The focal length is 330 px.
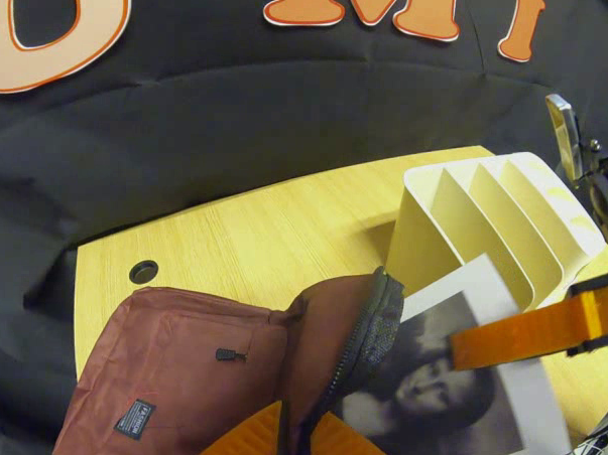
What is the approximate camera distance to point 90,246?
1.854 feet

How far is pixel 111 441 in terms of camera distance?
21.1 cm

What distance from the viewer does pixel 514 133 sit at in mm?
702

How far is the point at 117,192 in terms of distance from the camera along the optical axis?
19.96 inches

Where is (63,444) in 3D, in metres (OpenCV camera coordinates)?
(-0.241, 0.231, 0.179)

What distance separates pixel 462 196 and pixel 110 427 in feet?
1.720

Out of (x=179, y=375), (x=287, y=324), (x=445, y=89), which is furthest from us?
(x=445, y=89)

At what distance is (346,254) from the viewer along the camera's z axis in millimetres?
535

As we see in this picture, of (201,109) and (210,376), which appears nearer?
(210,376)

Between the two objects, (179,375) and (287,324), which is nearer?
(179,375)

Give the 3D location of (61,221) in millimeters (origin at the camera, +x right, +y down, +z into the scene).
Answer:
(-455, -34, 487)

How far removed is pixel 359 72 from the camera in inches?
19.86

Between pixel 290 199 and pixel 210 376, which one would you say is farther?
pixel 290 199

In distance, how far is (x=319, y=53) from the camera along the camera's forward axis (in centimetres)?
44.7

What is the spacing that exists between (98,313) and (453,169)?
612 mm

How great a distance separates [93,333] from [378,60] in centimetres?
71.0

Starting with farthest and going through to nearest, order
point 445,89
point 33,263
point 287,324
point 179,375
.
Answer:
point 445,89, point 33,263, point 287,324, point 179,375

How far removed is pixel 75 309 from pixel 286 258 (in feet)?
1.298

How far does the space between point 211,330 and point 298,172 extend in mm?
432

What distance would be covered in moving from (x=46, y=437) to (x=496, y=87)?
1.238 meters

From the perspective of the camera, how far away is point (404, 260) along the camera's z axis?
450 mm

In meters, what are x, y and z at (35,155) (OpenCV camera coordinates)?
(-0.418, -0.157, 0.372)

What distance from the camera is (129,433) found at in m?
0.228
